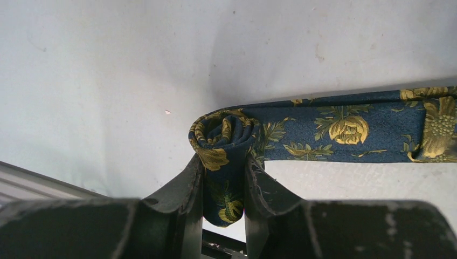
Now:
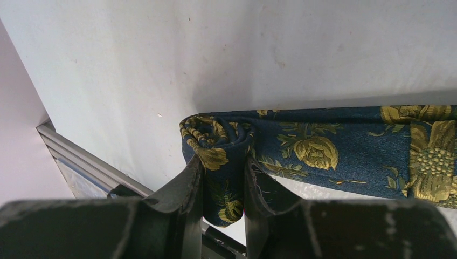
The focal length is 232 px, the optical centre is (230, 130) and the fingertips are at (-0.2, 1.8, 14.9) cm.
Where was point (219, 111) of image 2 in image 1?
[248, 103]
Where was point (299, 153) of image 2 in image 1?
[333, 133]
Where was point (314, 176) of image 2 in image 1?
[340, 153]
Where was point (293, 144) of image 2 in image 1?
[329, 125]
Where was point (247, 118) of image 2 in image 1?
[279, 108]
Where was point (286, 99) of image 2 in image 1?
[319, 88]
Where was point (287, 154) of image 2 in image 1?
[320, 136]
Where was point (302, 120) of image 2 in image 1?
[338, 104]
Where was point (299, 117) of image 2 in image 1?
[334, 102]
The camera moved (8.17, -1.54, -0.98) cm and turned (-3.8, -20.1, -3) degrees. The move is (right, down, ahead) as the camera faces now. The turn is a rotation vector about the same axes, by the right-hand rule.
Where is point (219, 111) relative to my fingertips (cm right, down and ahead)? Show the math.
Match in image 1: (248, 103)
Lens distortion: small
Corrected for the turn = (248, 103) rotated by (3.8, 20.1, 3) degrees = (339, 87)
Shift in x = 339 - 219 = 120 px
Pixels from centre = 339 - 230 = 109 px
Depth = (focal length * move right - pixels from centre * move ahead) / shift = (232 * 8.17 - 109 * (-0.98)) / 120 = (1895.44 - (-106.82)) / 120 = 2002.26 / 120 = 16.7 cm
Right of the camera = (x - centre x) * depth / focal length = (219 - 230) * 16.7 / 232 = -0.8 cm
Down from the camera = (y - centre y) * depth / focal length = (111 - 130) * 16.7 / 232 = -1.4 cm
From the fingertips = (right, down, depth) - fingertips = (-0.8, -1.4, 16.7) - (-0.2, 1.8, 14.9) = (-0.6, -3.2, 1.8) cm
Would closing now pinch that exact spot? no
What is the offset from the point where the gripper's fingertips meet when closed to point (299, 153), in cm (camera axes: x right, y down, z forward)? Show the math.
Match in image 1: (333, 133)
Lens distortion: small
Corrected for the turn = (333, 133) rotated by (3.8, 20.1, 3) degrees = (454, 126)
Shift in x = 454 - 299 = 155 px
Pixels from centre = 454 - 230 = 224 px
Depth = (focal length * move right - pixels from centre * move ahead) / shift = (232 * 8.17 - 224 * (-0.98)) / 155 = (1895.44 - (-219.52)) / 155 = 2114.96 / 155 = 13.6 cm
Right of the camera = (x - centre x) * depth / focal length = (299 - 230) * 13.6 / 232 = 4.0 cm
Down from the camera = (y - centre y) * depth / focal length = (153 - 130) * 13.6 / 232 = 1.3 cm
From the fingertips = (right, down, depth) - fingertips = (4.0, 1.3, 13.6) - (-0.2, 1.8, 14.9) = (4.2, -0.5, -1.3) cm
Would closing now pinch that exact spot? maybe
